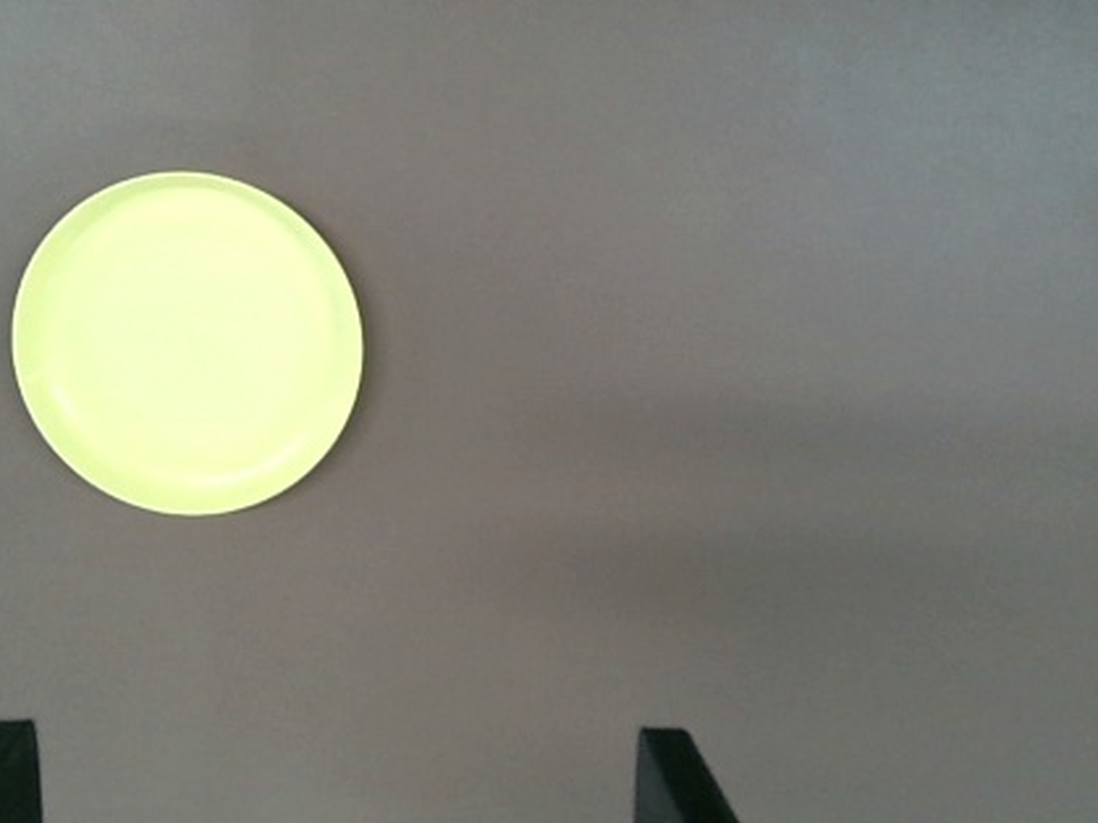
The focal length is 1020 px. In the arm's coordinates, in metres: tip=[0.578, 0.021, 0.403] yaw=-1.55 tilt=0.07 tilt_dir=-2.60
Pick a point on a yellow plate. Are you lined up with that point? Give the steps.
Yellow plate: pixel (184, 313)
Where the gripper would land: (363, 365)
Gap right in the picture ~ -0.096 m
Gap up in the picture ~ 0.031 m
Picture right, in the arm's axes = (cos(yaw), sin(yaw)) = (cos(-1.55), sin(-1.55)) = (0.021, -1.000)
Picture up, in the arm's axes = (-sin(yaw), cos(yaw)) = (1.000, 0.021)
Move = gap right * picture right + gap up * picture up = -0.096 * (0.021, -1.000) + 0.031 * (1.000, 0.021) = (0.029, 0.097) m
Target = tip + move = (0.578, 0.021) + (0.029, 0.097) = (0.607, 0.118) m
Distance to move = sqrt(0.029**2 + 0.097**2) = 0.101 m
Lined up (within 0.02 m)? 0.101 >= 0.02, so no
